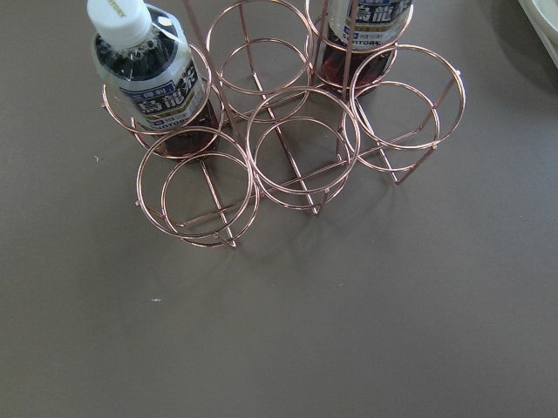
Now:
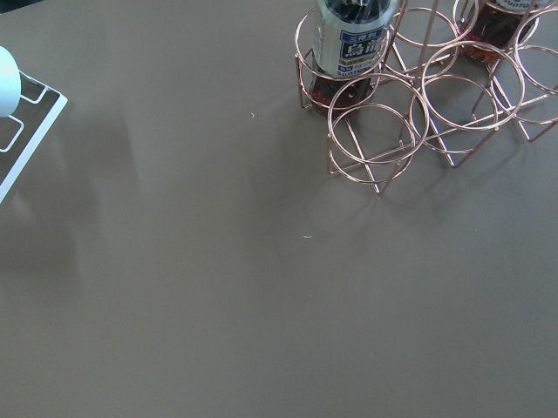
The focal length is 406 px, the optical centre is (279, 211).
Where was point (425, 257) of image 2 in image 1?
[286, 318]
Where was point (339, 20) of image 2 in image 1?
[113, 76]
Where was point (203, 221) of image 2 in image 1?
[39, 286]
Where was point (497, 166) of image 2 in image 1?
[364, 212]
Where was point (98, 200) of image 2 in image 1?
out of view
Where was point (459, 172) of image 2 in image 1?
[324, 220]
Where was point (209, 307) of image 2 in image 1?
[45, 388]
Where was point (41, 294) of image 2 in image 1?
out of view
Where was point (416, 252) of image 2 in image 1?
[276, 313]
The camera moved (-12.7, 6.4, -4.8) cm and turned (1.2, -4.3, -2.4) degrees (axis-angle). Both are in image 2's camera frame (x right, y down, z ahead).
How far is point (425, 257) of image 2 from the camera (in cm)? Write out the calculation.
In image 1: (286, 318)
Lens distortion: small
Without the rotation = (286, 318) rotated by (-1.2, 4.3, 2.4) degrees = (312, 328)
Disparity in x = 312 − 425 = -113 px
Pixels from centre = 312 − 279 = 33 px
Depth = (focal length × move right − pixels from centre × move ahead) / disparity = (406 × (-12.7) − 33 × (-4.8)) / (-113) = (-5156.2 − (-158.4)) / (-113) = -4997.8 / (-113) = 44.2 cm
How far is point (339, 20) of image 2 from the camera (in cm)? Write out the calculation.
In image 1: (113, 76)
Lens distortion: small
Without the rotation = (113, 76) rotated by (-1.2, 4.3, 2.4) degrees = (154, 83)
Disparity in x = 154 − 339 = -185 px
Pixels from centre = 154 − 279 = -125 px
Depth = (focal length × move right − pixels from centre × move ahead) / disparity = (406 × (-12.7) − (-125) × (-4.8)) / (-185) = (-5156.2 − 600) / (-185) = -5756.2 / (-185) = 31.1 cm
